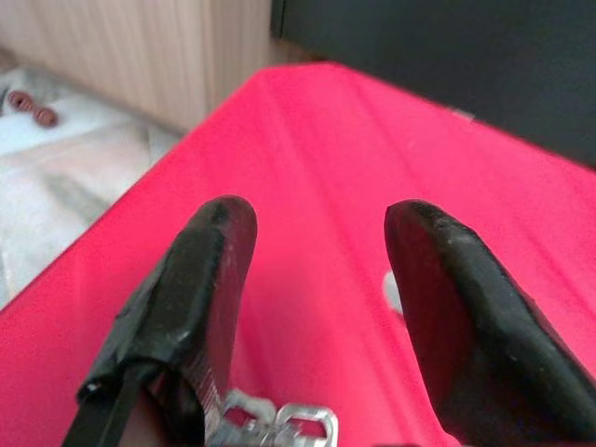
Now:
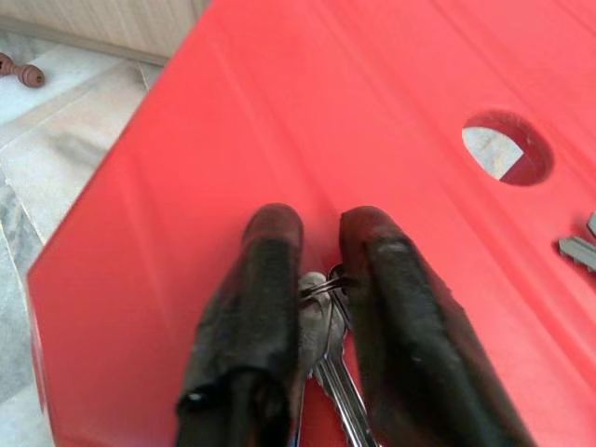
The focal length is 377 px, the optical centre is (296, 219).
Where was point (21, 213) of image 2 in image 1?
out of view
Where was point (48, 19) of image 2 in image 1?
[77, 74]
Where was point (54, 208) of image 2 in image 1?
[29, 243]
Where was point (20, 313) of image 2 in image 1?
out of view
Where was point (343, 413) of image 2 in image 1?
out of view
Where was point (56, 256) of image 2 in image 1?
out of view
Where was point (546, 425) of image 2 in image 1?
out of view
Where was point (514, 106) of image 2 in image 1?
hidden
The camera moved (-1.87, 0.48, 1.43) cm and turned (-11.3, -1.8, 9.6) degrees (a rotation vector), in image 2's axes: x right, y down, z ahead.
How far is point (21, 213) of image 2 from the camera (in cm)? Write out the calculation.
Same point in image 1: out of view, so can't triangulate
Depth ≈ 59.2 cm
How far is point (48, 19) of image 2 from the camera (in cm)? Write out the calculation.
Same point in image 1: (77, 74)
Lens distortion: small
With the camera's turn undone = (77, 74) rotated by (11.3, 1.8, -9.6) degrees = (45, 27)
Parallax in y = 27 - 19 = 8 px, too small to triangulate
Depth ≈ 62.5 cm
